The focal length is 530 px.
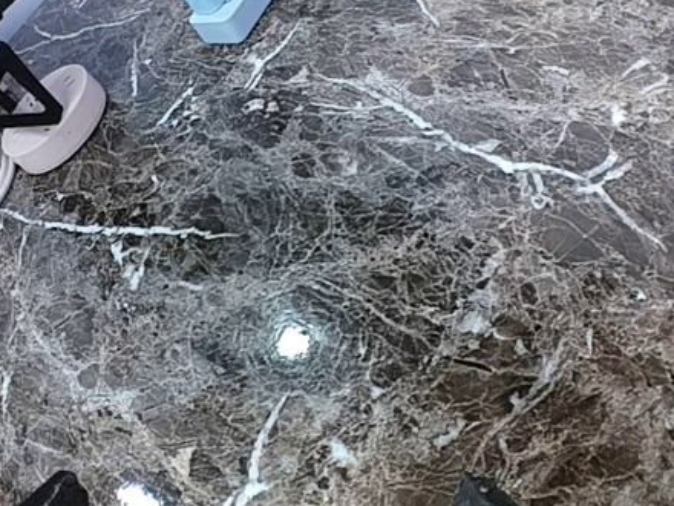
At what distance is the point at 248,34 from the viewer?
0.38 m

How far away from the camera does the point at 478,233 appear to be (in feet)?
0.80

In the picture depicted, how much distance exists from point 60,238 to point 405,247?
0.24 meters

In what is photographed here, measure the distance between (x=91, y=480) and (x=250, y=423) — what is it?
3.95 inches

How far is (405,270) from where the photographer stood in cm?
24.8

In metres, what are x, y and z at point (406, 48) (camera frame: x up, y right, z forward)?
(0.129, 0.047, 0.316)

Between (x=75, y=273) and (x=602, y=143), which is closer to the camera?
(x=602, y=143)

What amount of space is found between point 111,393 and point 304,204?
5.92 inches

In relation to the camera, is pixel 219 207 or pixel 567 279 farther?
pixel 219 207

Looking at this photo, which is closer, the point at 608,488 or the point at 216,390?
the point at 608,488

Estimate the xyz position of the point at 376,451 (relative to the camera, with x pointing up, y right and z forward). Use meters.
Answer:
(-0.084, 0.018, 0.213)

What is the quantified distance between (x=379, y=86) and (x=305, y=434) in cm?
20.2

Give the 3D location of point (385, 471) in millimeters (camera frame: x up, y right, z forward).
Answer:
(-91, 22, 208)

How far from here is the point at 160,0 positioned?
45.7cm

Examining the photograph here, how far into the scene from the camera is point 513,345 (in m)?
0.22

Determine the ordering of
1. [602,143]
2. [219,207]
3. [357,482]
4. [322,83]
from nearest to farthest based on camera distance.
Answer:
1. [357,482]
2. [602,143]
3. [219,207]
4. [322,83]

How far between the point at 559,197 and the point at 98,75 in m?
0.40

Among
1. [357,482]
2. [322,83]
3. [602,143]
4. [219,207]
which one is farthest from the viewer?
[322,83]

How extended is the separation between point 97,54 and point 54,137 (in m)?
0.14

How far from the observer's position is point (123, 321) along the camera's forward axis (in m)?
0.29

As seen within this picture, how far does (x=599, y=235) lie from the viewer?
0.737 feet

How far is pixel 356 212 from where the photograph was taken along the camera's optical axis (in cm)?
27.1

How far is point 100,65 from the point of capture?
0.44m
